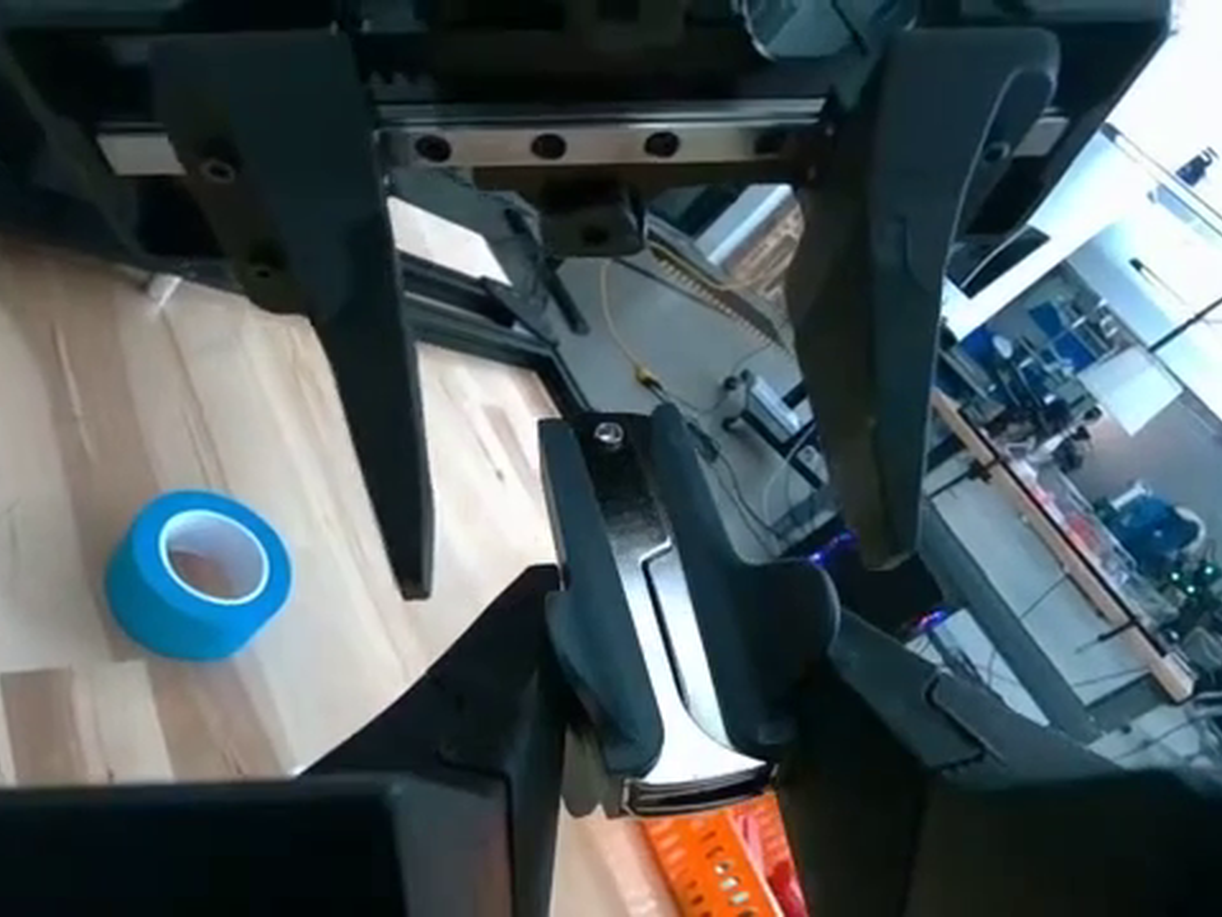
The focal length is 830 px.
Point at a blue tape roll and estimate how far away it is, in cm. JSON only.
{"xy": [199, 620], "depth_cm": 28.4}
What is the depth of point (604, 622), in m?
0.09
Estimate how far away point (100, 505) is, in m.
0.31
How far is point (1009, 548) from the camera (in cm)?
281.1
